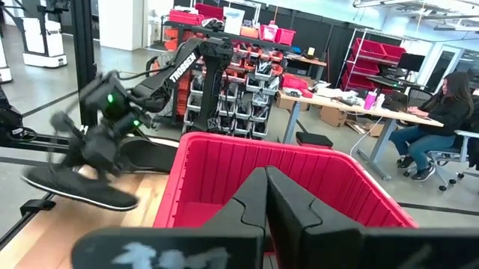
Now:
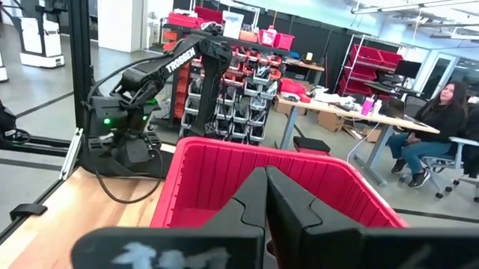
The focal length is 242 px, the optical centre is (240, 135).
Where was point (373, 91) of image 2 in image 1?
[375, 85]
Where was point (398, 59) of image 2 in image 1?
[401, 52]
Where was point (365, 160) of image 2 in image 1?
[368, 154]
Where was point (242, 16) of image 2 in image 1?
[243, 11]
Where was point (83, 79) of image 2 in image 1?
[87, 79]
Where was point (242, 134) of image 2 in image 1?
[245, 130]
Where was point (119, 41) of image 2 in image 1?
[120, 40]
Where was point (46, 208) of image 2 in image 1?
[54, 203]
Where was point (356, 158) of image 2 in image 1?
[359, 152]
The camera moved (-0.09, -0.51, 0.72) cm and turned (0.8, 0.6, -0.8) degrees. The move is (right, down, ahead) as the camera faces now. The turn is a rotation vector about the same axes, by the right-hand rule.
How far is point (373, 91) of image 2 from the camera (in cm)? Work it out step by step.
In image 1: (375, 85)
Lens distortion: small
Without the rotation = (375, 85) rotated by (-0.8, -0.6, 0.8) degrees = (372, 91)
Parallax in x = 372 - 373 = -1 px, too small to triangulate
Depth by eye ~ 416.3 cm
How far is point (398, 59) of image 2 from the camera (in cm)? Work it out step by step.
In image 1: (401, 52)
Lens distortion: small
Without the rotation = (401, 52) rotated by (-0.8, -0.6, 0.8) degrees = (398, 59)
Parallax in x = 398 - 398 = 0 px, too small to triangulate
Depth by eye ~ 416.2 cm
